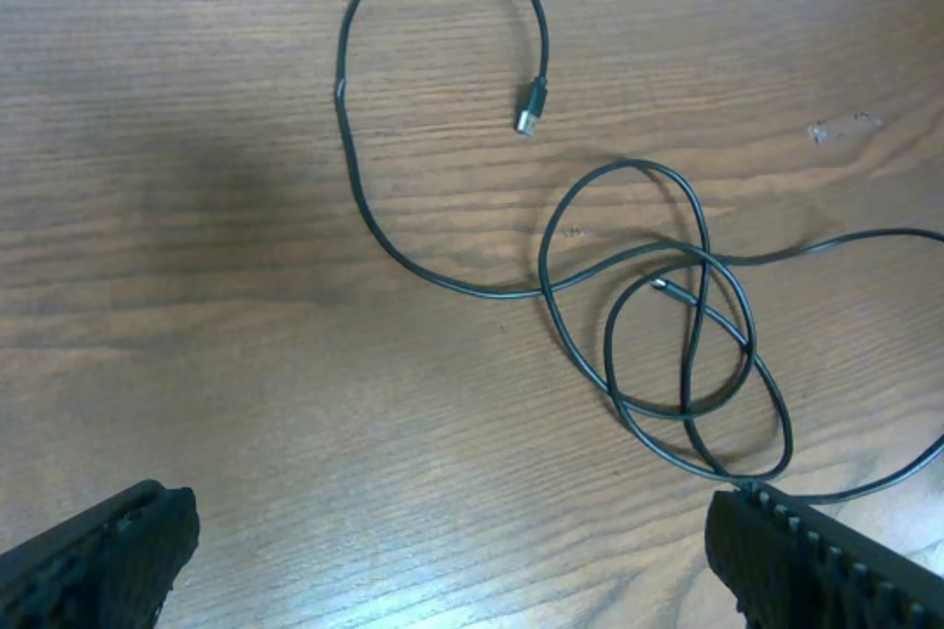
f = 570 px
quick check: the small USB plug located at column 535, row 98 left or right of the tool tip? I'd say right.
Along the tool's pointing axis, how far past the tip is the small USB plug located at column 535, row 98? Approximately 30.4 cm.
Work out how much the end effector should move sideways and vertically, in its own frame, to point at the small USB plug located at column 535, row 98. The gripper should go 4.9 cm right and 3.8 cm up.
